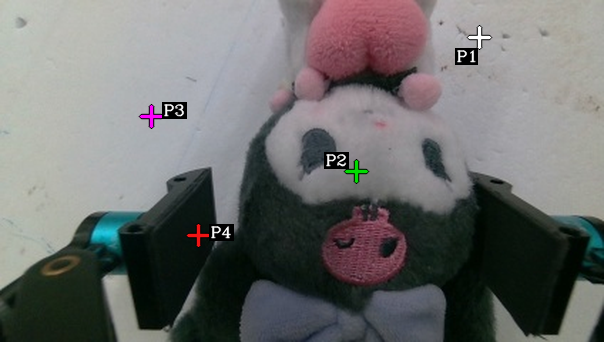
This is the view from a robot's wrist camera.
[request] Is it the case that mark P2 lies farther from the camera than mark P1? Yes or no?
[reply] No
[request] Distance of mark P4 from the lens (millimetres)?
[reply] 86
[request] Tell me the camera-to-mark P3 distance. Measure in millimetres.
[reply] 138
